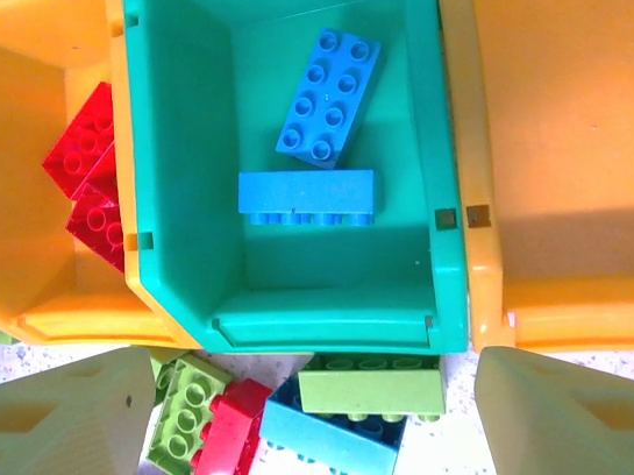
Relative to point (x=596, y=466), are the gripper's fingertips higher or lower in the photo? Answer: higher
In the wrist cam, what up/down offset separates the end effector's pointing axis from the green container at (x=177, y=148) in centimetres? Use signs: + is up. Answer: +0.7
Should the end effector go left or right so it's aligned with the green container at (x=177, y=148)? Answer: left
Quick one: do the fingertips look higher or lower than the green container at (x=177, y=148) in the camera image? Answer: lower
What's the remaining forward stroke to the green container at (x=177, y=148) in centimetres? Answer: 11.4
